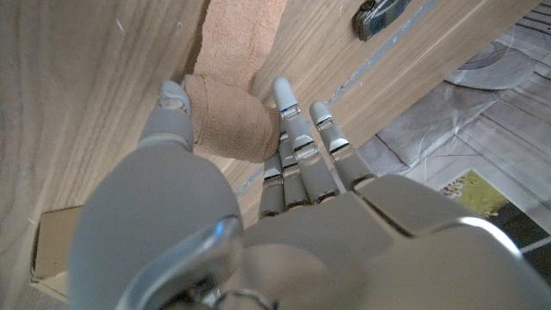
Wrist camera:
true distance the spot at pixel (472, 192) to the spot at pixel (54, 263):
61.6 cm
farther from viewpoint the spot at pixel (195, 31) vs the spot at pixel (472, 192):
the spot at pixel (472, 192)
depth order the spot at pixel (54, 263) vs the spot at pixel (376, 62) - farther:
the spot at pixel (376, 62)
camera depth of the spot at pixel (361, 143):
49.3 cm
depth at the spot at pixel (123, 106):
16.1 cm
